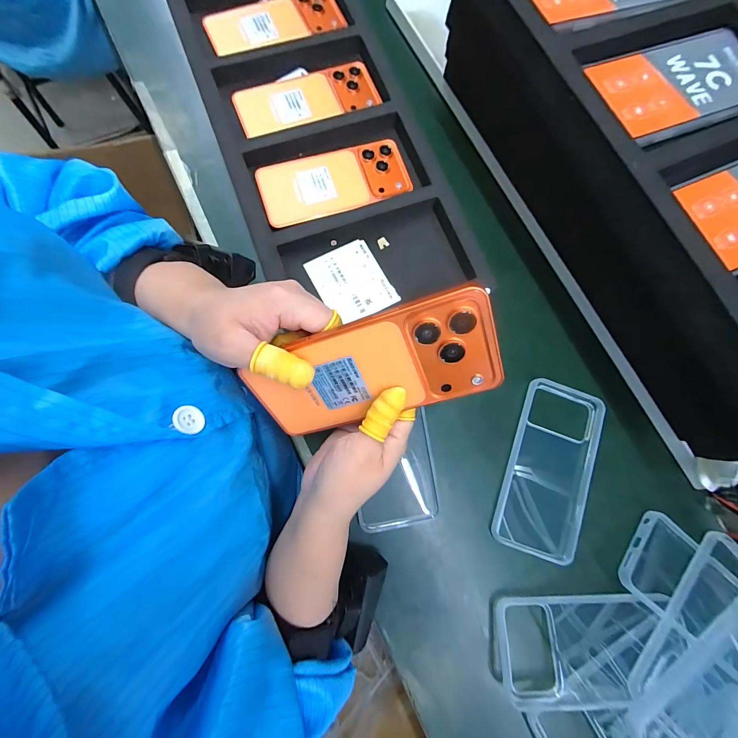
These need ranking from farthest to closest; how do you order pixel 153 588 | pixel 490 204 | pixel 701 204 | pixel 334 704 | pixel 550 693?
pixel 490 204
pixel 550 693
pixel 701 204
pixel 334 704
pixel 153 588

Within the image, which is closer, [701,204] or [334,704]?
[334,704]

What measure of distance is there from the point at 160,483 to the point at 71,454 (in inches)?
1.84

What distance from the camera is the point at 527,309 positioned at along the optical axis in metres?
0.362

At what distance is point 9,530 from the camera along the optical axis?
119mm

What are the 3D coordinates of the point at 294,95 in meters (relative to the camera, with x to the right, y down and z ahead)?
(-0.087, -0.321, 0.381)

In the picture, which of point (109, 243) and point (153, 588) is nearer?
point (153, 588)

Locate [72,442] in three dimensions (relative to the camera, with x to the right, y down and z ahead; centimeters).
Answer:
(-14.3, 3.5, 15.6)

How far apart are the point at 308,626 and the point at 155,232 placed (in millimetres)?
313

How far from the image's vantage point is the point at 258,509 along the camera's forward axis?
0.798 ft

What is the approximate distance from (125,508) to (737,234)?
1.445 feet

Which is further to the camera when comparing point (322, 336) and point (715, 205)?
point (715, 205)

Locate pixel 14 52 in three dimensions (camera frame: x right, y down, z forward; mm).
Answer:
(-805, -719, 737)

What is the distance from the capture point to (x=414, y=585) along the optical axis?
0.994 ft

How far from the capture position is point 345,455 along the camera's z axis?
0.695 ft

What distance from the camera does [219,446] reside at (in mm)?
226

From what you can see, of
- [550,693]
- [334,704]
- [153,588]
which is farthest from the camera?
[550,693]

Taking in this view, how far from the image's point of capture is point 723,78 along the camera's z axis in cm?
26.7

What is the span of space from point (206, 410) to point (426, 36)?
51.6cm

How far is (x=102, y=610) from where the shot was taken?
0.146 m

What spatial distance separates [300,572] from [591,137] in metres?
0.385

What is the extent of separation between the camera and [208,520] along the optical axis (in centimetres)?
20.0

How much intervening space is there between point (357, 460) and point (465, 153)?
0.404 meters
